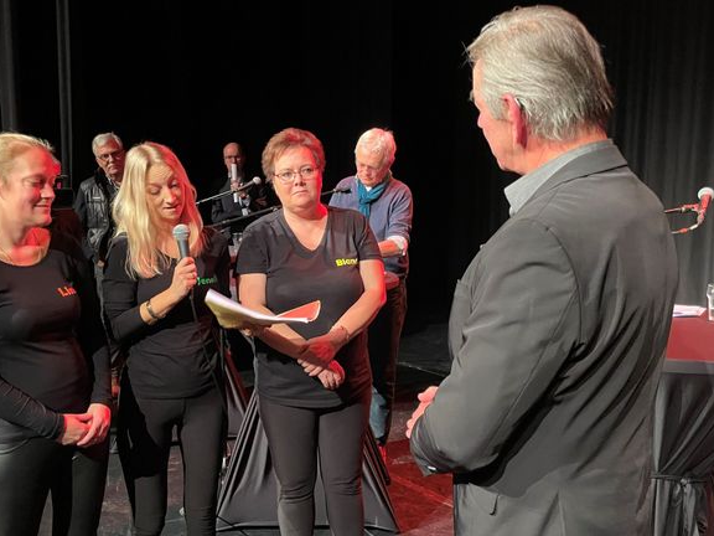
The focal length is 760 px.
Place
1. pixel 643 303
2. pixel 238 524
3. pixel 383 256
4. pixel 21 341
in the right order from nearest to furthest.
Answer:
pixel 643 303 < pixel 21 341 < pixel 238 524 < pixel 383 256

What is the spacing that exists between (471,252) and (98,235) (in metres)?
4.57

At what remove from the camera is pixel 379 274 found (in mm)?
2481

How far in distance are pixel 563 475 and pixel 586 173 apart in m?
0.45

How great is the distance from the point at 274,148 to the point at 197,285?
1.67 feet

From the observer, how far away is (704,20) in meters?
5.98

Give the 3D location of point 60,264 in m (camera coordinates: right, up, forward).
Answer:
(-0.79, 0.01, 1.98)

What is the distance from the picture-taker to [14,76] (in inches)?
193

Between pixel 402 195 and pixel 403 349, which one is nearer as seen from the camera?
pixel 402 195

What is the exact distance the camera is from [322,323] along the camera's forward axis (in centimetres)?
238

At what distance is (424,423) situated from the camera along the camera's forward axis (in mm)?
1179

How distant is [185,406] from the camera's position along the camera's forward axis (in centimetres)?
225

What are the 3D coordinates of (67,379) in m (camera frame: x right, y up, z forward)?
(-0.76, -0.29, 1.97)

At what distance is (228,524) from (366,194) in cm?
174

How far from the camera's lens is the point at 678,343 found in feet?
7.62

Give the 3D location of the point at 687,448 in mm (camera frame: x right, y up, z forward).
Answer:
(966, -528, 2251)

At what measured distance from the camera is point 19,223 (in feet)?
6.20

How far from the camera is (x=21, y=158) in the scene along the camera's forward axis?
189cm

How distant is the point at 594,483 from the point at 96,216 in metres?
4.35

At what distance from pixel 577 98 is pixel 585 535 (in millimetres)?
654

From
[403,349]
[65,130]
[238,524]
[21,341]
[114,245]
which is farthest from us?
[403,349]

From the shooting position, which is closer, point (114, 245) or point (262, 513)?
point (114, 245)

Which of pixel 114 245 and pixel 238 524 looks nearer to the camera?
pixel 114 245
